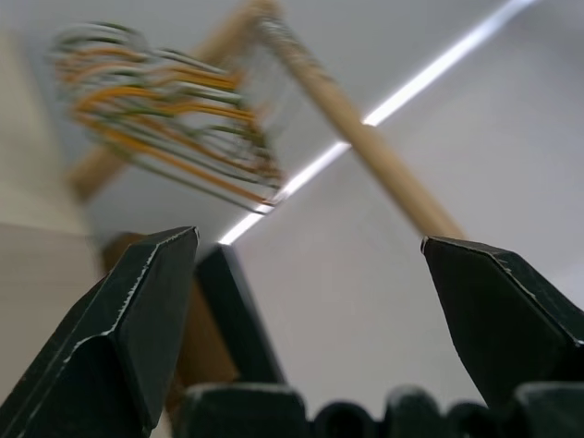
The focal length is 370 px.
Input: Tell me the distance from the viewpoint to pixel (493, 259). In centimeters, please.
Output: ~7.6 cm
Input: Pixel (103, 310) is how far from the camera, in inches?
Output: ~2.4 in
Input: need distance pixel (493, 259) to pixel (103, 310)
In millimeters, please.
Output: ~76 mm
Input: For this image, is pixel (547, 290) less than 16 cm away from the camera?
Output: yep
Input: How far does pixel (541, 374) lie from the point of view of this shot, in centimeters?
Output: ~6.4 cm
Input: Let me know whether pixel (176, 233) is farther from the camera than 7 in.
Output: nope
